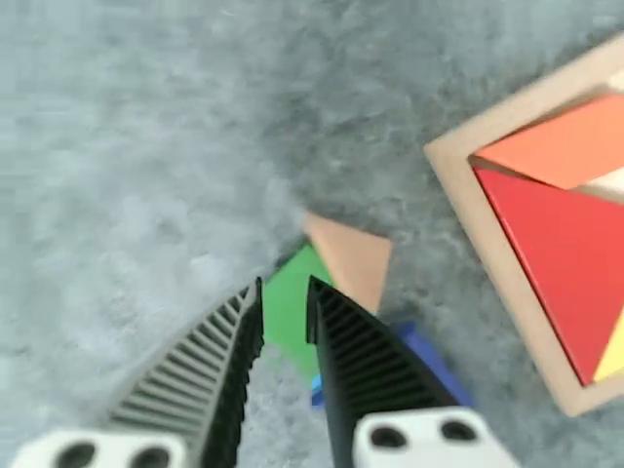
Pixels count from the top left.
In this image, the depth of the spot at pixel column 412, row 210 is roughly 6.2 inches.
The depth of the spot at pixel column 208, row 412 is 3.1 inches.
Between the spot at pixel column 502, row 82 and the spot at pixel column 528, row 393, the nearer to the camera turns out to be the spot at pixel column 502, row 82.
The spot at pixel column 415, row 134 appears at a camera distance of 6.0 inches.
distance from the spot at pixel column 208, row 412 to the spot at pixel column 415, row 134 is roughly 4.5 inches
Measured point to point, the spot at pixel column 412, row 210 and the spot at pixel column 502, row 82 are 2.0 inches apart.
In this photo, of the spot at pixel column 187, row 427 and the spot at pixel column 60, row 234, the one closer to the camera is the spot at pixel column 187, row 427.
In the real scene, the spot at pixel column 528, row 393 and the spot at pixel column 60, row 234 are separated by 7.4 inches, point to point.
